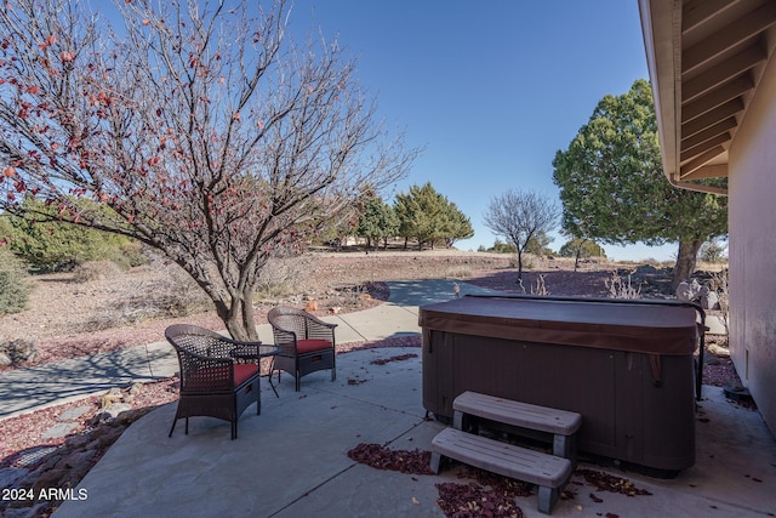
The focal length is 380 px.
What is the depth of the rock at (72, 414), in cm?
416.8
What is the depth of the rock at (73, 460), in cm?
287.0
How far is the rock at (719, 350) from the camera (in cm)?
571.1
